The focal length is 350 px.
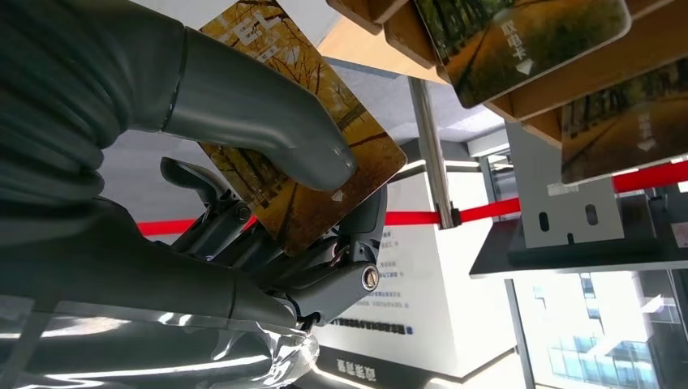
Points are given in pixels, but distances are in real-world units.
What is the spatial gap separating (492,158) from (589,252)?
3432 millimetres

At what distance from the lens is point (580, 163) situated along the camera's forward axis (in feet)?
0.426

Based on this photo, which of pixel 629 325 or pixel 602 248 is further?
pixel 629 325

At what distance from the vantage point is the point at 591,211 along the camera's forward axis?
2.656 ft

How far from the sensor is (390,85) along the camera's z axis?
2.147 metres

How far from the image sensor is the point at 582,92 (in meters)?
0.133

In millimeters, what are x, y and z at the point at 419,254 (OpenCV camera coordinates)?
(706, 516, 3236)

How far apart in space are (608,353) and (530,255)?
323.2cm

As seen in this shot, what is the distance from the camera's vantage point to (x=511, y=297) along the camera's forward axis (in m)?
3.630

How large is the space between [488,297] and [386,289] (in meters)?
1.000

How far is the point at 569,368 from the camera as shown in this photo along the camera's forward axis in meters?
3.380

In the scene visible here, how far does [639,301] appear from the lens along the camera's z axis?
2964 mm

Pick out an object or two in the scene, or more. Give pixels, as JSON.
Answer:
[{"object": "room key card", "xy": [368, 149]}]

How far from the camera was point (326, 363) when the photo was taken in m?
4.353

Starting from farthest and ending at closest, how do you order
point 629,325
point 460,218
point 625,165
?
1. point 629,325
2. point 460,218
3. point 625,165

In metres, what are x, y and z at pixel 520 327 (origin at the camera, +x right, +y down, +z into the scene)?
(1.835, 1.328, 3.599)

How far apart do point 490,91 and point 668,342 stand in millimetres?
3923

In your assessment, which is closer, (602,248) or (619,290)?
(602,248)
